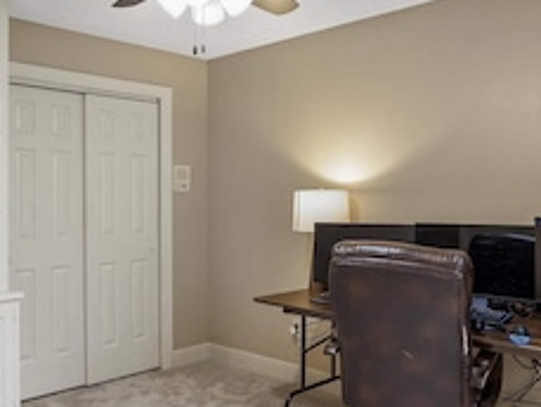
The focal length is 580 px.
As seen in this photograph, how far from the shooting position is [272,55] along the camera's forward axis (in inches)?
164

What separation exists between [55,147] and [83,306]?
1.09 metres

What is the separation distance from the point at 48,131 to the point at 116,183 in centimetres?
60

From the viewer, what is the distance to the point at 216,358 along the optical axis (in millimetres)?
4565

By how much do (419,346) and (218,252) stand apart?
2.42 m

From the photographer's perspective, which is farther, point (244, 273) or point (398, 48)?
point (244, 273)

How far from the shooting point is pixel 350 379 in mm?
2603

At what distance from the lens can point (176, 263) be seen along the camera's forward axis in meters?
4.42

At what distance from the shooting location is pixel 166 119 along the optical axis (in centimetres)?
432

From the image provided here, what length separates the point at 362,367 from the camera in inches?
101

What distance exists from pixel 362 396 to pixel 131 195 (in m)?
2.33

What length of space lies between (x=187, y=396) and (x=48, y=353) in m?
0.95

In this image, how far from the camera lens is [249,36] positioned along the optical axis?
13.1 feet

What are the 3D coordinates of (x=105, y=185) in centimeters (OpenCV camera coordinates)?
(-117, -13, 404)

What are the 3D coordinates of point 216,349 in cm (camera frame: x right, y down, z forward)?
(-44, 114, 456)

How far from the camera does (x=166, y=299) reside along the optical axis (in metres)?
4.33

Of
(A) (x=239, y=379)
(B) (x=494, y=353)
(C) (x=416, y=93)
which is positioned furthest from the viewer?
(A) (x=239, y=379)

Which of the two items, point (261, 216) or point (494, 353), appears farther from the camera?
point (261, 216)

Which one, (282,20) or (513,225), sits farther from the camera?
(282,20)

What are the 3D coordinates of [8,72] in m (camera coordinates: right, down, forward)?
(-1.55, -0.77, 3.36)

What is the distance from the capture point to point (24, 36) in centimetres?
355

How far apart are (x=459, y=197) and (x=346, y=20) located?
133cm

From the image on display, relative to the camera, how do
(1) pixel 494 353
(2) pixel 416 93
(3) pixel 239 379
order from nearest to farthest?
(1) pixel 494 353 < (2) pixel 416 93 < (3) pixel 239 379
